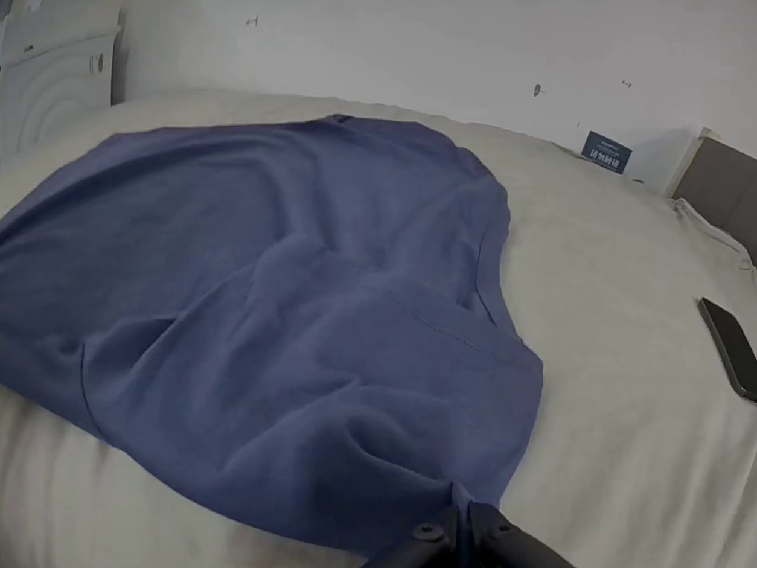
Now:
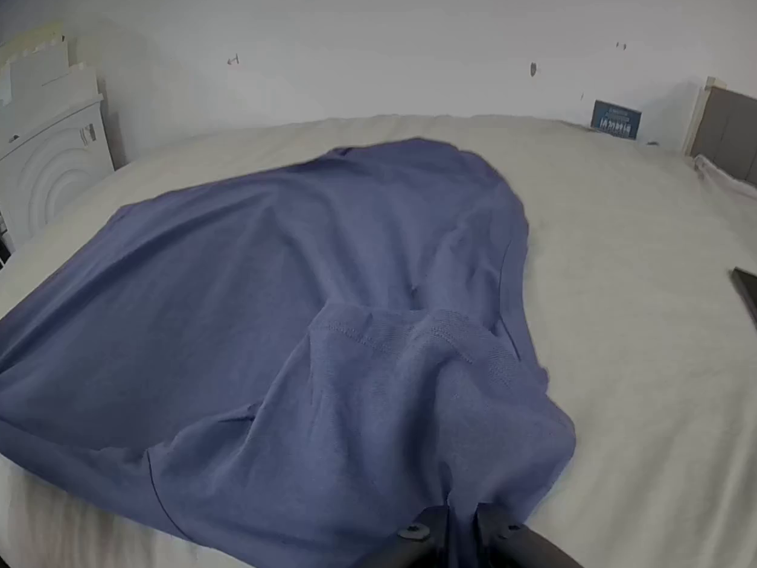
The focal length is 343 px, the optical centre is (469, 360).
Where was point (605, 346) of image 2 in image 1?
[574, 335]
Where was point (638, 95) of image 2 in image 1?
[632, 134]
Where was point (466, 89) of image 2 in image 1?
[469, 97]
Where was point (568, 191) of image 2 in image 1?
[552, 200]
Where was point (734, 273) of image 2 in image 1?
[702, 303]
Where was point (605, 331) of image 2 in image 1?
[575, 322]
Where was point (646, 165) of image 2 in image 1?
[629, 196]
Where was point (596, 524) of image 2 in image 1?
[557, 502]
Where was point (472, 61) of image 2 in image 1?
[481, 71]
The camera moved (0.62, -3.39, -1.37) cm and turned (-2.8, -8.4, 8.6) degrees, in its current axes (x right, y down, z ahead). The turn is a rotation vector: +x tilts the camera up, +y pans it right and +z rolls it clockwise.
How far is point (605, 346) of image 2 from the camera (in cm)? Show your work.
Match in image 1: (574, 335)
Lens distortion: small
Corrected for the turn = (574, 335) rotated by (2.8, 8.4, -8.6) degrees = (626, 296)
Disparity in y = 296 - 346 = -50 px
Pixels from centre = 296 - 360 = -64 px
Depth = (focal length * move down - pixels from centre * move ahead) / disparity = (343 * (-3.39) - (-64) * (-1.37)) / (-50) = (-1162.77 - 87.68) / (-50) = -1250.45 / (-50) = 25.0 cm
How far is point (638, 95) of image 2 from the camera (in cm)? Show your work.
Match in image 1: (632, 134)
Lens distortion: too large to triangulate
Depth by eye ≈ 83.6 cm
